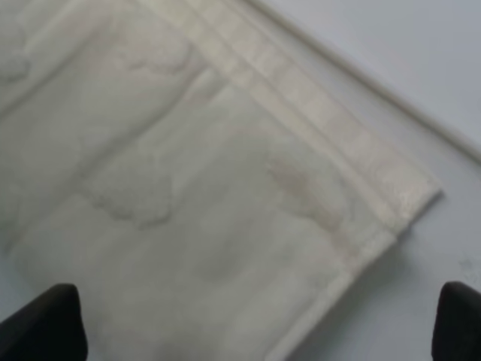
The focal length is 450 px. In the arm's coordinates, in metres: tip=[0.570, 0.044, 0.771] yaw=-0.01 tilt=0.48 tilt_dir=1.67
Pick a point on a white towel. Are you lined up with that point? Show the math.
White towel: at (211, 213)
Where the gripper would land: (259, 275)
Error right in the picture ~ -0.019 m
Error up in the picture ~ 0.024 m
Picture right, in the arm's axes = (cos(yaw), sin(yaw)) = (cos(-0.01), sin(-0.01)) = (1.000, -0.010)
Picture up, in the arm's axes = (-sin(yaw), cos(yaw)) = (0.010, 1.000)
Move = error right * picture right + error up * picture up = -0.019 * (1.000, -0.010) + 0.024 * (0.010, 1.000) = (-0.019, 0.024) m
Target = tip + move = (0.570, 0.044) + (-0.019, 0.024) = (0.551, 0.068) m
Distance to move = sqrt((-0.019)**2 + 0.024**2) = 0.031 m
Lined up (within 0.02 m)? 0.031 >= 0.02, so no
